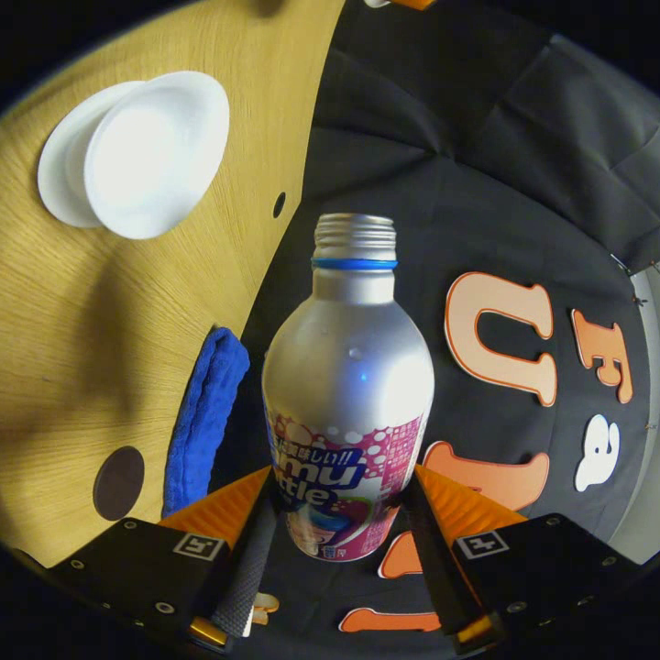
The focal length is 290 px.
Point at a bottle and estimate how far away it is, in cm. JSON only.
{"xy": [349, 365], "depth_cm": 8.0}
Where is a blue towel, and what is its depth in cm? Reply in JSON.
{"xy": [223, 360], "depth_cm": 31.8}
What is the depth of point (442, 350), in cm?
47.3
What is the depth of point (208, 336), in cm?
30.9
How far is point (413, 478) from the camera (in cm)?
11.7
